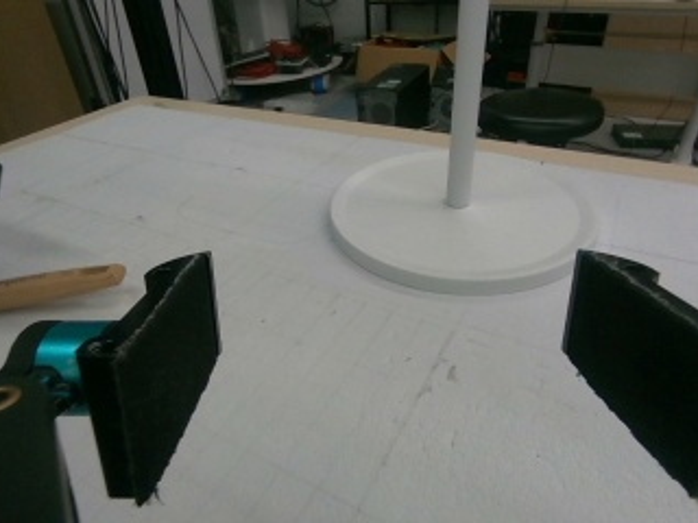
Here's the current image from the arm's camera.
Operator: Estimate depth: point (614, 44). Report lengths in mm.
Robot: That's 1948 mm.
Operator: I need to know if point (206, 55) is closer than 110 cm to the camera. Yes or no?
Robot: no
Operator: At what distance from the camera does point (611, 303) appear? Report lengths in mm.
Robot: The depth is 87 mm.
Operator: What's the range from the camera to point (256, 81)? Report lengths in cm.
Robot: I'd estimate 292.3 cm.
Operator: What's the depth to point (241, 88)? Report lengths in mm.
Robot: Depth: 2987 mm.
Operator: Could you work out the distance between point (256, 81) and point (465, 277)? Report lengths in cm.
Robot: Roughly 292.4 cm in a straight line.
